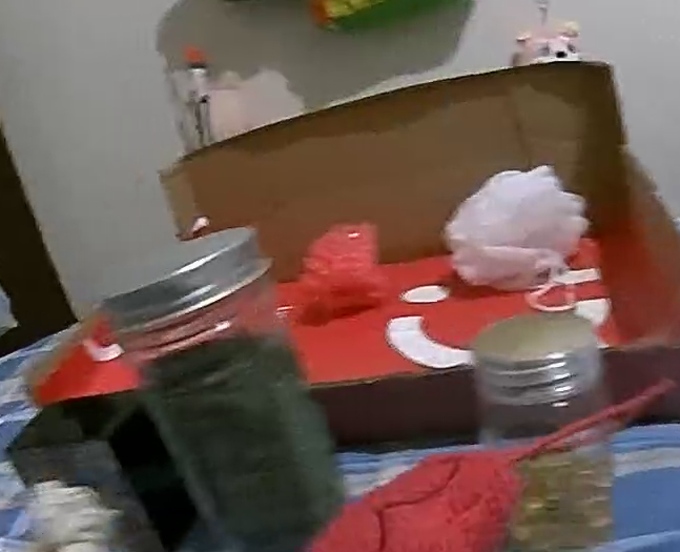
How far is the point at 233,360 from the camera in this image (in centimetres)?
19.7

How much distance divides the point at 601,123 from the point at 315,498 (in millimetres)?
359

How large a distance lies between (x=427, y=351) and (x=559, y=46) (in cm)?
102.9

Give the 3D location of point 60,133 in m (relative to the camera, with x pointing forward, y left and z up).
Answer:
(1.606, 0.743, 0.417)

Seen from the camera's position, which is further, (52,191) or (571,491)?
(52,191)

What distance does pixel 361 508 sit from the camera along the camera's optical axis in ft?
0.376

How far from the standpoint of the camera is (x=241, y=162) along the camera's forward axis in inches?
21.13

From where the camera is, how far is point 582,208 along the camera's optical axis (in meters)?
0.424

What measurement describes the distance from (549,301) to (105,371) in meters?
0.292

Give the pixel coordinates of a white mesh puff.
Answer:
(515, 228)

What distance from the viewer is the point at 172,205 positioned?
0.532 meters

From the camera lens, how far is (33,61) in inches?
60.83

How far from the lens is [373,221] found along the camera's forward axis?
52.5 centimetres

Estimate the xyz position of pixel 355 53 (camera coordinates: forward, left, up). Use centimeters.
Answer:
(135.3, -3.0, 49.2)

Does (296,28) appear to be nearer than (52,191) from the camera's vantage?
Yes

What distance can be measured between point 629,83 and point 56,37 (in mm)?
1367

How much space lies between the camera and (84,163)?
1.624 metres

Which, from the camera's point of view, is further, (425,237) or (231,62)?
(231,62)
